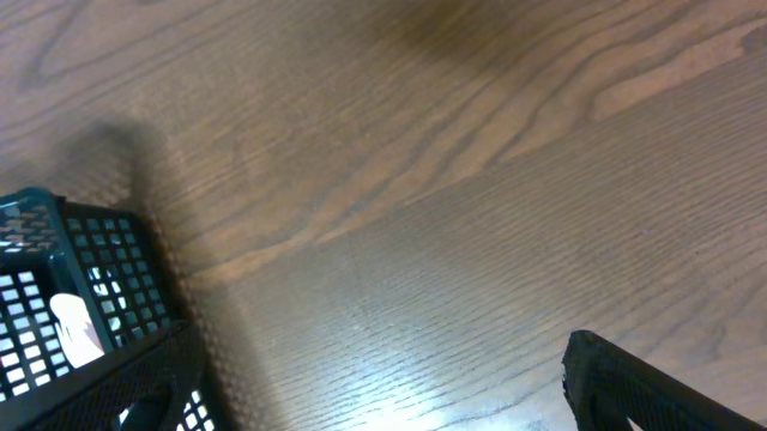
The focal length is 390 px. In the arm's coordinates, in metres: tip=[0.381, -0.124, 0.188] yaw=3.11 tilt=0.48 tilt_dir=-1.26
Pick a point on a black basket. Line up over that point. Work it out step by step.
Black basket: pixel (78, 252)
Where the gripper would land: (425, 266)
Gap right in the image ≈ -0.218 m
Gap up in the image ≈ 0.011 m
Image right, in the arm's axes = (cos(yaw), sin(yaw)) = (cos(3.11), sin(3.11)) = (-1.000, 0.032)
Image up, in the arm's axes = (-sin(yaw), cos(yaw)) = (-0.032, -1.000)
Move = gap right * image right + gap up * image up = -0.218 * (-1.000, 0.032) + 0.011 * (-0.032, -1.000) = (0.218, -0.018) m
Goal = tip + move = (0.381, -0.124) + (0.218, -0.018) = (0.599, -0.142) m
Length of the move = sqrt(0.218^2 + (-0.018)^2) = 0.219 m
Lined up before the move (within 0.02 m)? 0.219 >= 0.02, so no
